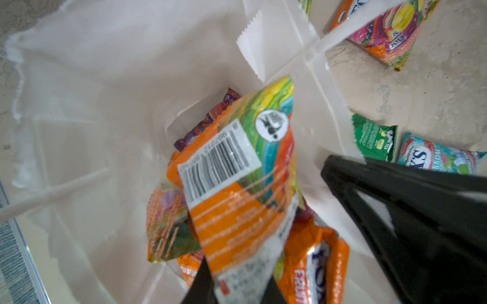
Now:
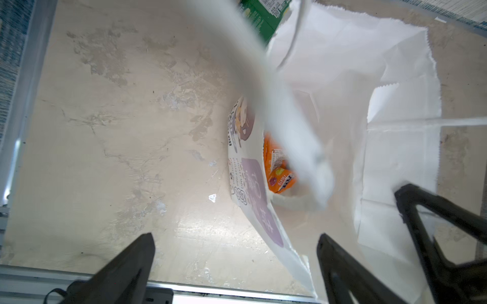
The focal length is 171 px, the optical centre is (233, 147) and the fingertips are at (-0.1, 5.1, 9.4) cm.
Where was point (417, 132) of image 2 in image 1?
[305, 75]
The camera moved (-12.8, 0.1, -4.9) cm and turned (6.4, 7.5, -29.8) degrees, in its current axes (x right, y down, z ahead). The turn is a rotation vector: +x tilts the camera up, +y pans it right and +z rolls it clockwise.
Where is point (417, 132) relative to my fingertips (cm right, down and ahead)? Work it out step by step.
Match in image 1: (305, 75)
Lens distortion: small
With the camera's turn undone = (305, 75) rotated by (-6.4, -7.5, 29.8) degrees = (298, 135)
Disparity in x = 298 − 417 = -119 px
Pixels from centre = 298 − 233 = 65 px
Depth = (focal length × move right − pixels from centre × move ahead) ÷ disparity = (171 × (-12.8) − 65 × (-4.9)) ÷ (-119) = (-2188.8 − (-318.5)) ÷ (-119) = -1870.3 ÷ (-119) = 15.7 cm
Right of the camera ≈ 17.0 cm
Down from the camera ≈ -1.2 cm
From the fingertips = (right, down, depth) − fingertips = (17.0, -1.2, 15.7) − (-0.1, 5.1, 9.4) = (17.1, -6.3, 6.3) cm
If I closed now, would that point be between the fingertips? no
